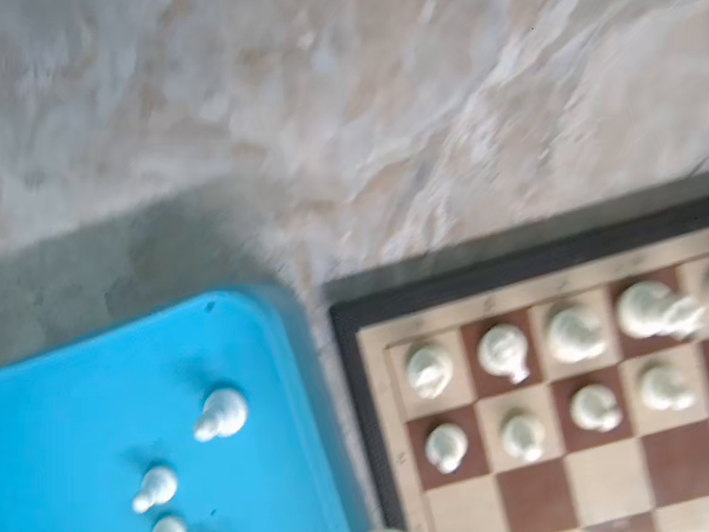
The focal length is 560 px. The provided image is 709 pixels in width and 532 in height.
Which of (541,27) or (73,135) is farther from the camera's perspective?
(73,135)

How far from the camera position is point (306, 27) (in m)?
0.25

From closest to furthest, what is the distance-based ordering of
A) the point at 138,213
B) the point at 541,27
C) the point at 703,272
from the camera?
the point at 703,272, the point at 541,27, the point at 138,213

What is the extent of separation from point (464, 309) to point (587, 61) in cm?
11.0

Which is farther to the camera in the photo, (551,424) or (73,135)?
(73,135)

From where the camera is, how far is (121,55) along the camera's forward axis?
0.867 feet

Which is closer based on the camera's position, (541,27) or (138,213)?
(541,27)

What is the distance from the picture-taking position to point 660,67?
0.24m

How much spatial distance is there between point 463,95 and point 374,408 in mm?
132

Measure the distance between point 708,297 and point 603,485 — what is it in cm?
8.4

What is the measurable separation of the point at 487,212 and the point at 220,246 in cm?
12.0

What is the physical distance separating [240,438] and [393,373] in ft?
0.26

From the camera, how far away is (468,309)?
0.761 feet

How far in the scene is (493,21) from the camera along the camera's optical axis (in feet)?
0.80

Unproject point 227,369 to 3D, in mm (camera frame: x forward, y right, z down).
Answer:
(258, -58, 46)

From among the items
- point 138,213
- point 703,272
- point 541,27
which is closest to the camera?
point 703,272

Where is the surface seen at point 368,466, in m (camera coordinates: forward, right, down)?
(0.240, 0.007, 0.084)

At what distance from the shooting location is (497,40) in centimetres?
24.5

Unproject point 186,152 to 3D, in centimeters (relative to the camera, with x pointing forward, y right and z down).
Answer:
(26.1, -7.4, -4.6)

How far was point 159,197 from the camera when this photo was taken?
0.26 meters

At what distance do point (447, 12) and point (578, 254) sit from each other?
0.363ft

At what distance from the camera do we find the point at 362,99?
0.826 ft

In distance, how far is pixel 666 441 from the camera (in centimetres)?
22.3
